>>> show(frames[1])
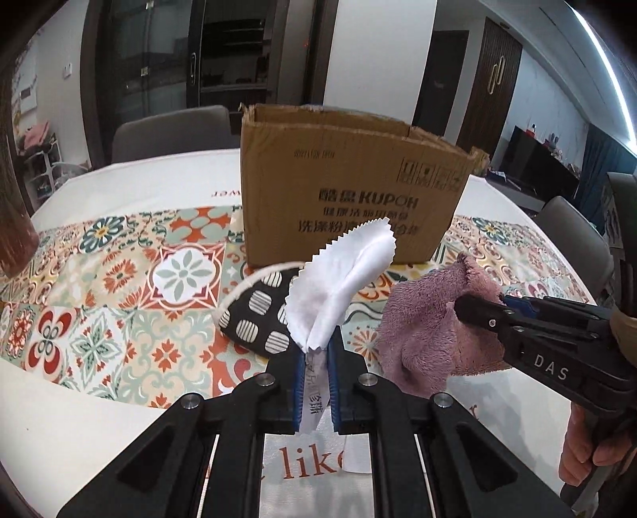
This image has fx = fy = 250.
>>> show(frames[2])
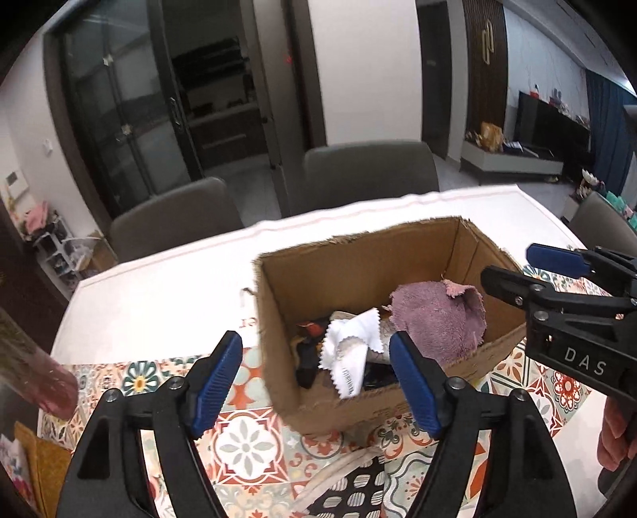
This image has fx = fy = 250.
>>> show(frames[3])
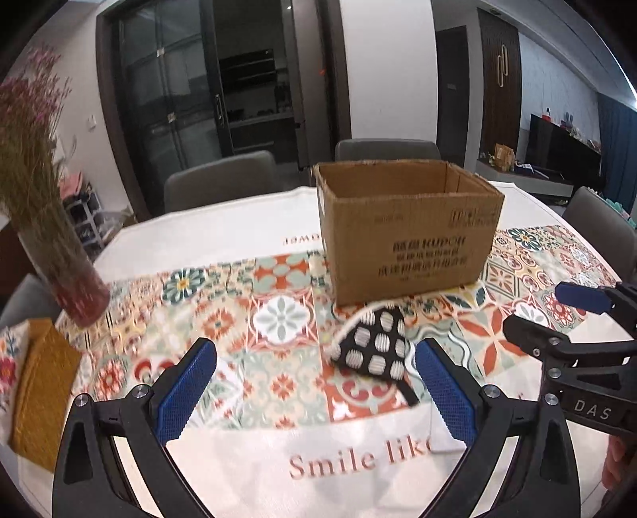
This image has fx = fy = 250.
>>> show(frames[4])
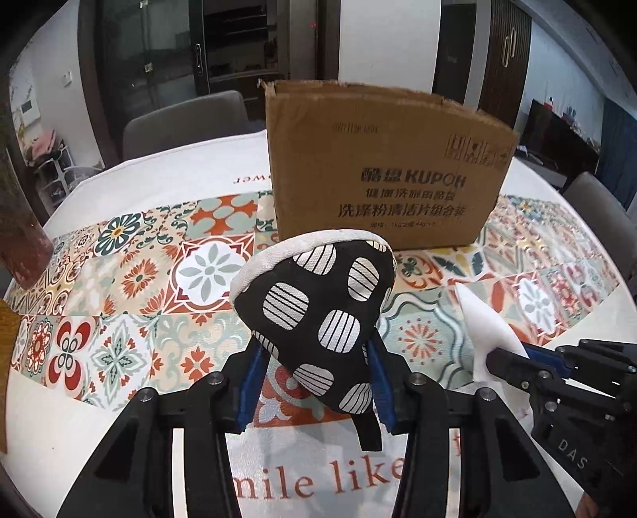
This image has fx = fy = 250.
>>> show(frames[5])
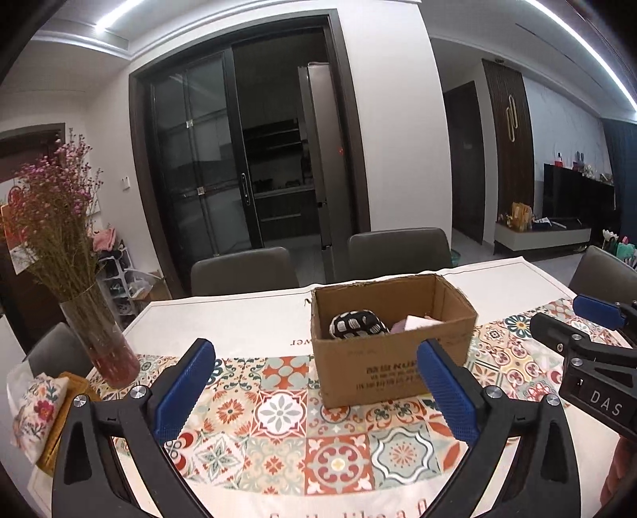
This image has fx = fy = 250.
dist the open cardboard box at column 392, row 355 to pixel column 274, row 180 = 357.3 centimetres
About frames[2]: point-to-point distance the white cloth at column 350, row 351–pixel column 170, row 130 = 144.6 centimetres
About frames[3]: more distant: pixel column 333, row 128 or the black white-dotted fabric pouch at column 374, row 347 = Pixel column 333, row 128
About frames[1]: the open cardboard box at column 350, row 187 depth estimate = 20.7 centimetres
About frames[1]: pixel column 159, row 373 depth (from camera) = 16.5 centimetres
